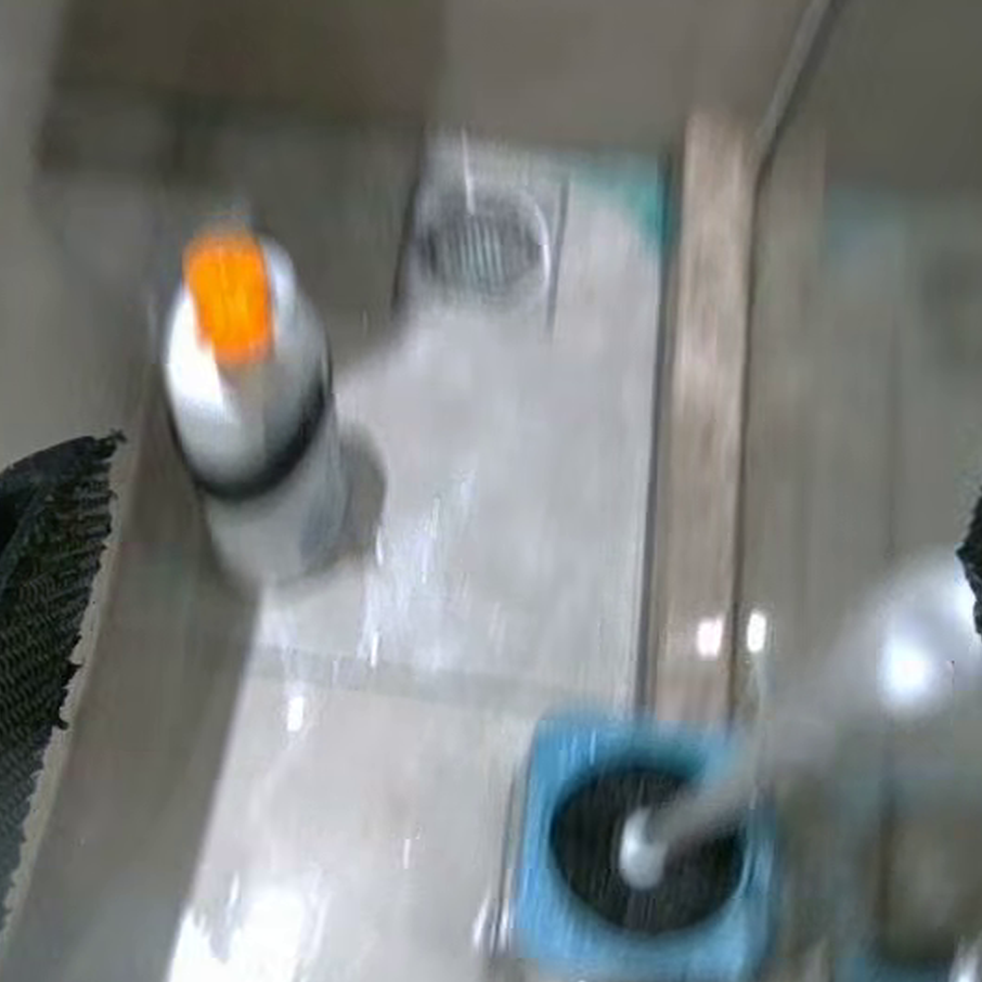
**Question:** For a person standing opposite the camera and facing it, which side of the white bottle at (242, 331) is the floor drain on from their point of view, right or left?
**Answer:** left

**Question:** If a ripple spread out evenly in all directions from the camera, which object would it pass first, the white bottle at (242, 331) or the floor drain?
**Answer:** the white bottle

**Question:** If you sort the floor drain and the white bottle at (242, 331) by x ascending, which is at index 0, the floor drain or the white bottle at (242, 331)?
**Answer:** the white bottle

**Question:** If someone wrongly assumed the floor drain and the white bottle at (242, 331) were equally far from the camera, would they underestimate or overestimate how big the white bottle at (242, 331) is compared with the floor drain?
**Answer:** overestimate

